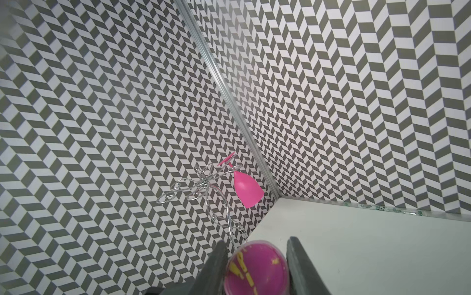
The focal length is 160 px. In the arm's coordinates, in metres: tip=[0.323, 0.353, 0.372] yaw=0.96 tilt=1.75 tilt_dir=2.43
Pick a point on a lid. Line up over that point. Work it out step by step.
Lid: at (254, 274)
Spot straight below the gripper: below the picture
Offset right in the picture ≈ -0.001 m
Offset up in the picture ≈ -0.016 m, ignoring height (the point only appears above the landing spot because of the viewpoint)
Picture right, in the arm's axes = (cos(yaw), sin(yaw)) = (cos(0.96), sin(0.96)) = (0.574, 0.819)
Picture up, in the arm's axes = (-sin(yaw), cos(yaw)) = (-0.819, 0.574)
Move = offset right × picture right + offset up × picture up = -0.001 × (0.574, 0.819) + (-0.016) × (-0.819, 0.574) = (0.013, -0.010) m
New position = tip + move = (0.323, 0.353) + (0.013, -0.010) = (0.336, 0.343) m
Distance to move = √(0.013² + (-0.010)²) = 0.016 m
Lined up already (within 0.02 m)? 0.016 < 0.02, so yes
